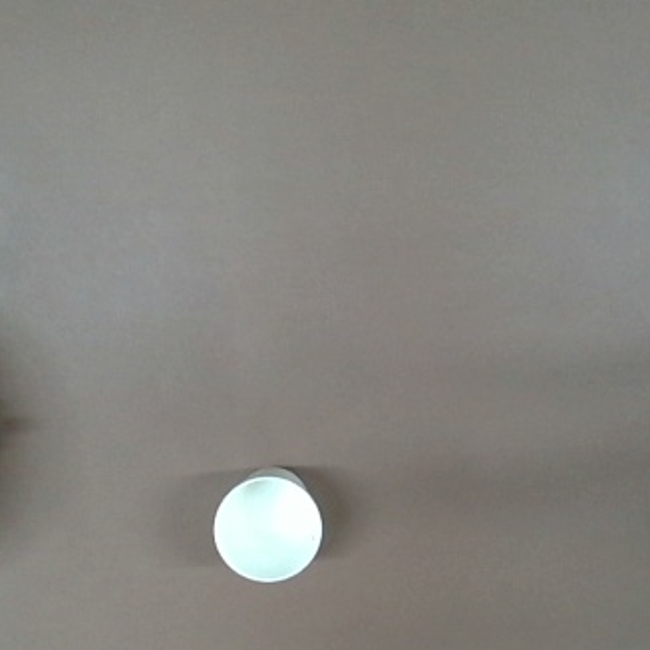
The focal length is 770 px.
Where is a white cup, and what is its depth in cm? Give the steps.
Pixel: (269, 525)
Edges: (223, 558), (312, 499)
Apparent size = √((312 − 223)² + (558 − 499)²) = 107 px
Physical size ≈ 7.7 cm
Distance from the camera = focal length × physical size / apparent size = 770 × 7.7 / 107 = 55.4 cm
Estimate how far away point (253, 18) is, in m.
0.575
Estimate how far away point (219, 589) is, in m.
0.642
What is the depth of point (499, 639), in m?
0.650
